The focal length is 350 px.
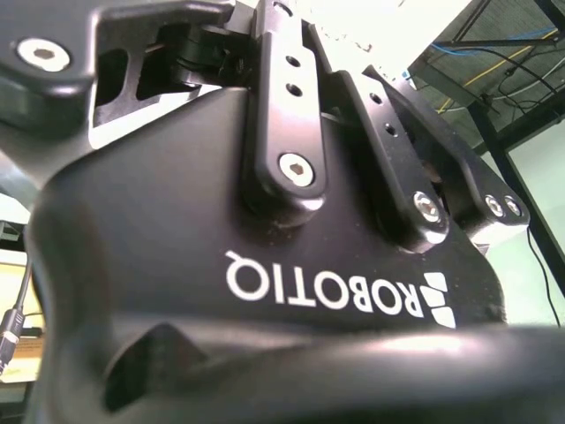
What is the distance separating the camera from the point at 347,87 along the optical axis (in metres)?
0.110

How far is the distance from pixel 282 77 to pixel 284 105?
13 mm

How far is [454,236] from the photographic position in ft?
0.315

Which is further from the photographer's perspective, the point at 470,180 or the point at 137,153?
the point at 470,180

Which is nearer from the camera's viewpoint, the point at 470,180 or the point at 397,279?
the point at 397,279

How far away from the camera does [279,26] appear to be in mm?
119

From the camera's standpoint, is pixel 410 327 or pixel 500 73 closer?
pixel 410 327

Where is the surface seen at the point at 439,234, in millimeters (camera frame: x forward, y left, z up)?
(82, -37, -6)

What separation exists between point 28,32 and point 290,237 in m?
0.064

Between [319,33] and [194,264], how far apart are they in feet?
0.350

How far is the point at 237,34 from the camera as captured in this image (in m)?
0.118

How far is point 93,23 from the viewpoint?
7.5cm

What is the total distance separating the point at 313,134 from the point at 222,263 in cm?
3.9

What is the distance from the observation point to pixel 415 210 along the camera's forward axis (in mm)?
83

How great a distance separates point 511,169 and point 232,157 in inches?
57.81

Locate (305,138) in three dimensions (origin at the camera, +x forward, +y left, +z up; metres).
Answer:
(0.082, -0.006, 0.017)

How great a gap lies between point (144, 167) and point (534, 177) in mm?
1580

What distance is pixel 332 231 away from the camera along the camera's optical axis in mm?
77

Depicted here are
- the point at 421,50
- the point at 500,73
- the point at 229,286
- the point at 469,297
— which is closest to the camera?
the point at 229,286

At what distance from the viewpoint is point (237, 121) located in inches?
3.39

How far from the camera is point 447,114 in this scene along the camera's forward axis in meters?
1.346

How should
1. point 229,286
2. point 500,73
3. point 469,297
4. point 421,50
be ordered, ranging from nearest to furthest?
point 229,286
point 469,297
point 421,50
point 500,73

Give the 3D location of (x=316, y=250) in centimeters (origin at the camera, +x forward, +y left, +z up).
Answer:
(7.2, -0.7, -0.8)
